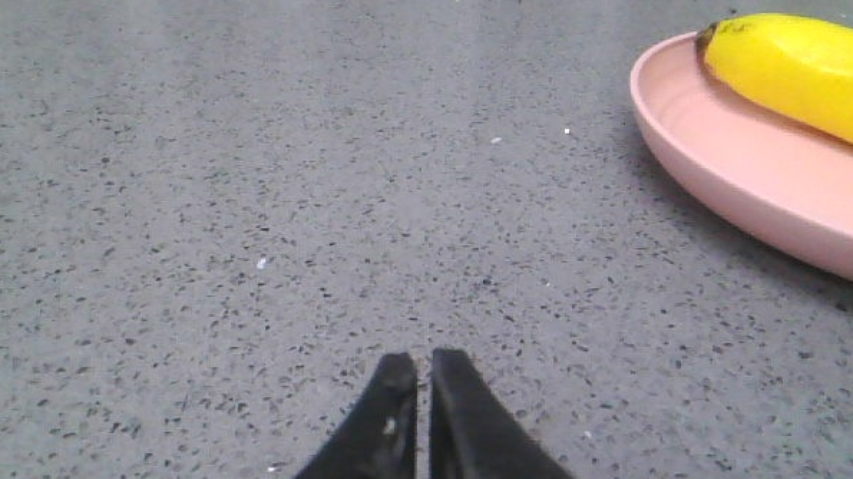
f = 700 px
### Looking at the image, is the plate @ [736, 162] situated on the gripper's left or right?
right

